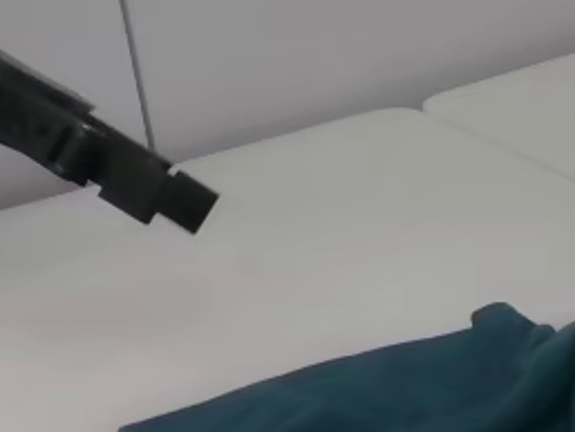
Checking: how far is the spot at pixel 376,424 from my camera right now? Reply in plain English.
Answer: Its depth is about 551 mm.
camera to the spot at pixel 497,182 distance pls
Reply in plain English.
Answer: The camera is 787 mm from the spot at pixel 497,182.
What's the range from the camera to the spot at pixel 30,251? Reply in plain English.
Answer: I'd estimate 800 mm.
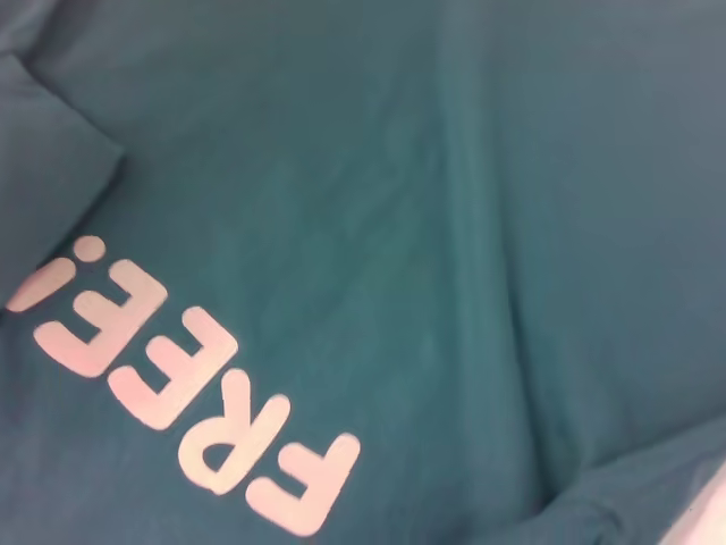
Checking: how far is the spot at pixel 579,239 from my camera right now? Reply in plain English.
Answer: Its depth is about 358 mm.
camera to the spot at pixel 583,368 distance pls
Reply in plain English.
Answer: The camera is 329 mm from the spot at pixel 583,368.
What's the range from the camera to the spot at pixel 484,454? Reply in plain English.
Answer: I'd estimate 304 mm.
